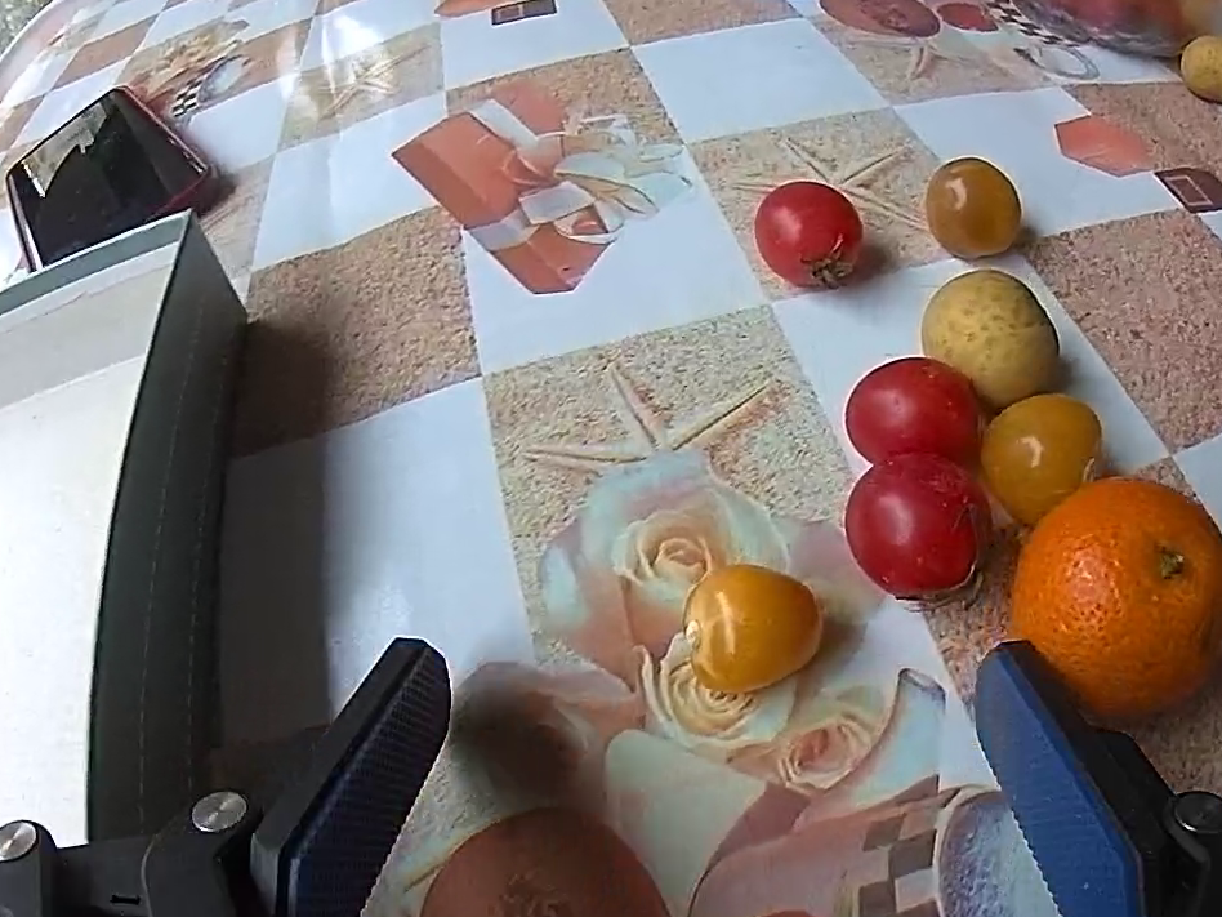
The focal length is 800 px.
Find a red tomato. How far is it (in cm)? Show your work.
Position in the image: (807, 232)
Opposite edges: (753, 234), (864, 234)
Apparent size = 864 - 753 = 111 px
True size ~ 2.4 cm
Depth = focal length * true size / apparent size = 800 * 2.4 / 111 = 17.3 cm
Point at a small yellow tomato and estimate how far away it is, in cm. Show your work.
Position in the image: (749, 628)
Opposite edges: (682, 624), (822, 640)
Apparent size = sqrt((822 - 682)**2 + (640 - 624)**2) = 141 px
True size ~ 2.1 cm
Depth = focal length * true size / apparent size = 800 * 2.1 / 141 = 11.9 cm
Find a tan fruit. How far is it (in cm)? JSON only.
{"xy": [990, 338], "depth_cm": 13.8}
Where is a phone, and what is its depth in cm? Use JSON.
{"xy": [105, 174], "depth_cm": 22.6}
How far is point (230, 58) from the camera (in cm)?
28.9
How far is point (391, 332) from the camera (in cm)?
17.4
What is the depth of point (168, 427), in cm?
12.8
